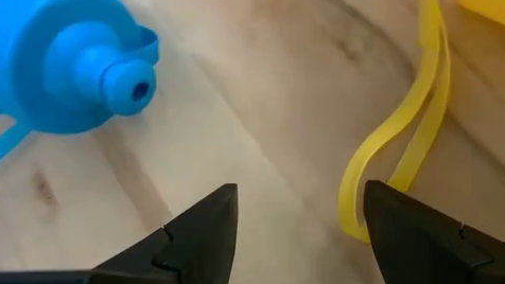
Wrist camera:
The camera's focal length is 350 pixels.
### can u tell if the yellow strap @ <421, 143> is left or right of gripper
Right

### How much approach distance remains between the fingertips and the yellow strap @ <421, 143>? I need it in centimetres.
0.7 cm

